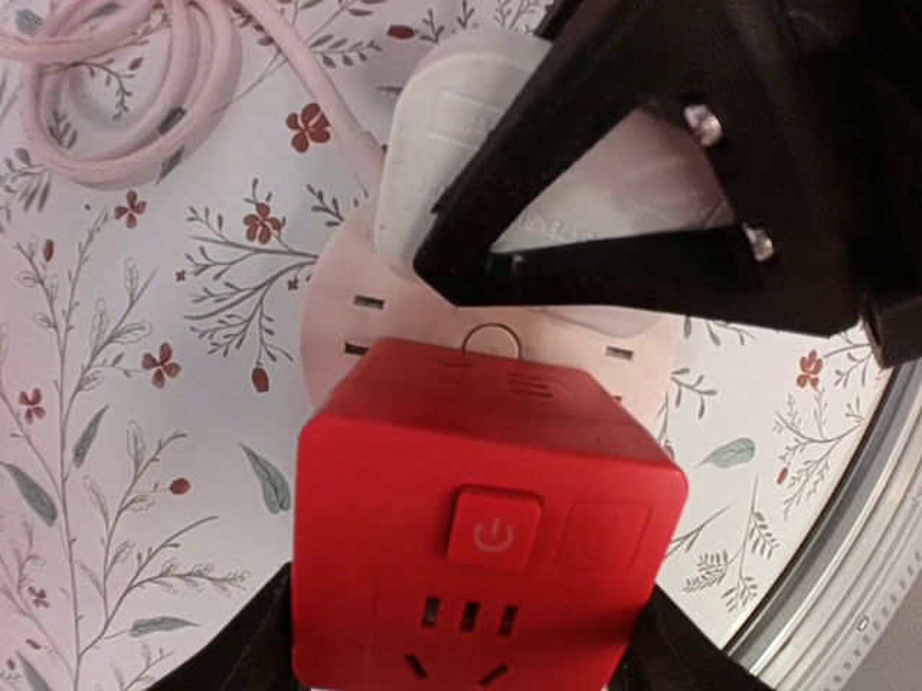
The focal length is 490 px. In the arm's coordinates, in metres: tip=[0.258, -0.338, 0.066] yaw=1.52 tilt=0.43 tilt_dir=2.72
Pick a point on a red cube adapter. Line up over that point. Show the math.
Red cube adapter: pixel (487, 507)
Spot straight below the gripper: (458, 592)
Offset right in the image ≈ -0.001 m
Offset up in the image ≈ 0.031 m
Image right, in the arm's axes = (cos(yaw), sin(yaw)) = (cos(1.52), sin(1.52)) = (0.051, 0.999)
Image up, in the arm's axes = (-sin(yaw), cos(yaw)) = (-0.999, 0.051)
Move = offset right · image right + offset up · image up = -0.001 · (0.051, 0.999) + 0.031 · (-0.999, 0.051) = (-0.031, 0.001) m
Goal = tip + move = (0.258, -0.338) + (-0.031, 0.001) = (0.227, -0.337) m
Length of the move = √((-0.031)² + 0.001²) = 0.031 m
Already lined up (within 0.02 m)? 0.031 ≥ 0.02, so no
